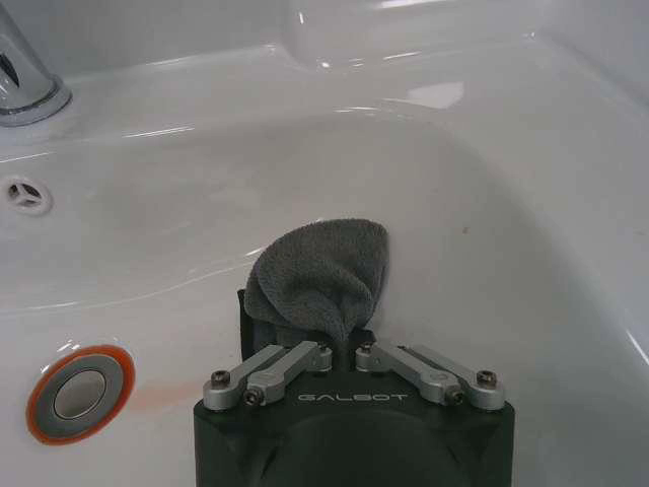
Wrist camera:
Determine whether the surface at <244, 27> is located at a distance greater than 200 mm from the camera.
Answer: yes
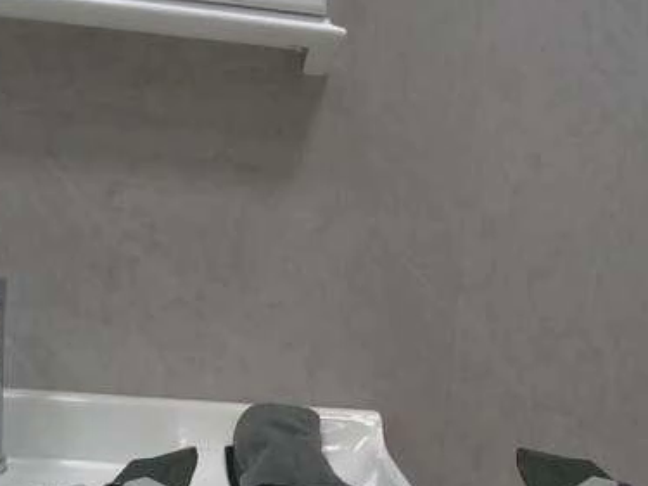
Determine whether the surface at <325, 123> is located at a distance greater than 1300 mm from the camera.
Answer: no
